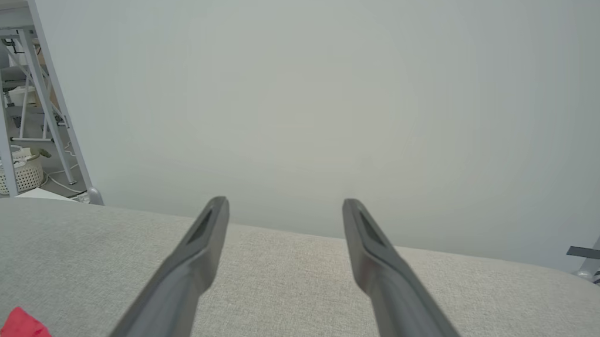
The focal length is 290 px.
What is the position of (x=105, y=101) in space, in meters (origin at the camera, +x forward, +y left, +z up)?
(0.660, 0.469, 0.164)

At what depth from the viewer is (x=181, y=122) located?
631mm

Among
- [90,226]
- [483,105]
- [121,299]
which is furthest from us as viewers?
[483,105]

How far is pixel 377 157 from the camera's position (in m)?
0.559

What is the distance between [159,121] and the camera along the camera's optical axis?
644 mm

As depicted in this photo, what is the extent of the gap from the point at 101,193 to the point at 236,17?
2.118ft

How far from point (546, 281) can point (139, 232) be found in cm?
55.9

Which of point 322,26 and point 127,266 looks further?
point 322,26

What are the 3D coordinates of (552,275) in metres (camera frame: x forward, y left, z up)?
(0.394, -0.336, -0.143)

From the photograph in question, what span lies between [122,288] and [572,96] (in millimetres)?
672

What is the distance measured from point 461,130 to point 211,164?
1.644 ft

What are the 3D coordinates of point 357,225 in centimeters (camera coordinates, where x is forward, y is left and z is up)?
(9.4, -1.8, -1.9)

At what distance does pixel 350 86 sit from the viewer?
1.701 feet

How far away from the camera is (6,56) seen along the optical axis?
6.872 feet

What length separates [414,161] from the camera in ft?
1.790

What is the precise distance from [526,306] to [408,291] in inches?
14.31

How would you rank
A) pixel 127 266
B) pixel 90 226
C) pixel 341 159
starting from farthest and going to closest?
pixel 341 159
pixel 90 226
pixel 127 266

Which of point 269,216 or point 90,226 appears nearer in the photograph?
point 90,226

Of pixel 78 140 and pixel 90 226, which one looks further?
pixel 78 140

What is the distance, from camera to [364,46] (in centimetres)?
49.0

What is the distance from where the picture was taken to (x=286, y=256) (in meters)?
0.385

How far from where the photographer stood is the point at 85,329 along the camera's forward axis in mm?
254

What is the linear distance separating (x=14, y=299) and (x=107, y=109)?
20.16 inches
